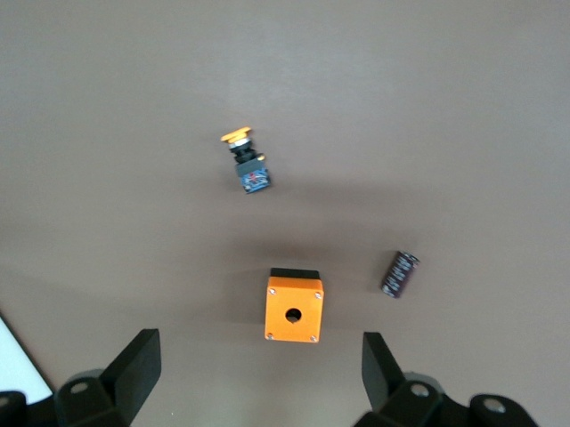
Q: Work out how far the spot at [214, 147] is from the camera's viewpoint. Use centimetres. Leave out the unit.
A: 45.8
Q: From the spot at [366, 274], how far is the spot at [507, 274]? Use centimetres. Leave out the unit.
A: 20.5
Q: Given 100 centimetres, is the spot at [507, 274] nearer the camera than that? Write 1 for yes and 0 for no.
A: 1
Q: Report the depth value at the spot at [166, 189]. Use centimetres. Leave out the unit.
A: 47.3
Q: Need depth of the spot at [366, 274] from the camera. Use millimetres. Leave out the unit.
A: 501
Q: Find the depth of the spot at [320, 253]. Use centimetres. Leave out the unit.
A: 49.3
